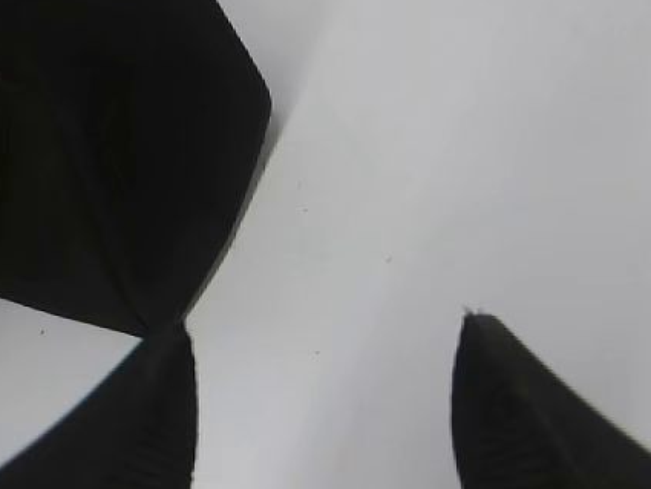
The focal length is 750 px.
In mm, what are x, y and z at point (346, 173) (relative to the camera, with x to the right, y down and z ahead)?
(13, -42, 447)

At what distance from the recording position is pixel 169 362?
10.2 cm

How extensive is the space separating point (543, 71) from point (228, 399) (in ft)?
0.888

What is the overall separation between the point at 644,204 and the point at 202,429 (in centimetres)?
28.0

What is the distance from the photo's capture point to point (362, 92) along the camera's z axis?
46.1cm

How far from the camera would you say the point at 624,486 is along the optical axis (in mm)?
75

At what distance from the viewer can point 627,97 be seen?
0.452 meters

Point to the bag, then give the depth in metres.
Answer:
(103, 115), 0.294 metres

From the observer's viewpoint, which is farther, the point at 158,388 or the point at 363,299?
the point at 363,299

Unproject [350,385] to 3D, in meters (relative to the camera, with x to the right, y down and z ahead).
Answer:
(0.013, 0.077, 0.414)

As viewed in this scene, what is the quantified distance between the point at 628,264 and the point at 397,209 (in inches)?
5.26

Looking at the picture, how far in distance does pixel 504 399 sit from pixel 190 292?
0.333 m

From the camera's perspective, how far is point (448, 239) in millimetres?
433

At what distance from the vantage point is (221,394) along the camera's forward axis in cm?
41.6

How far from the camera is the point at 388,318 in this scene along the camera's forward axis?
16.64 inches

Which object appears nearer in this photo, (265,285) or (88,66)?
(88,66)

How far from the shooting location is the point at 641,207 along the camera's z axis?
0.433 meters

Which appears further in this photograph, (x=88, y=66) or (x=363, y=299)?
(x=363, y=299)
